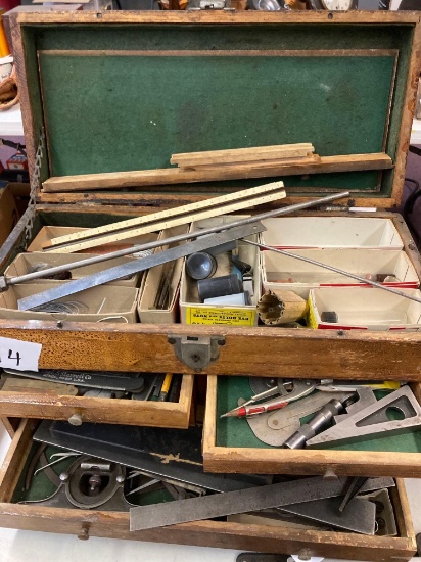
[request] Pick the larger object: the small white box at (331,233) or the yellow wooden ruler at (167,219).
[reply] yellow wooden ruler
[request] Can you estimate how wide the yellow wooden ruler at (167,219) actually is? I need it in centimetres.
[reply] 2.1
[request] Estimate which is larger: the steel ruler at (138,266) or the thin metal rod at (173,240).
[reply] thin metal rod
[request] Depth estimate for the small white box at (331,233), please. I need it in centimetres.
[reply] 93.3
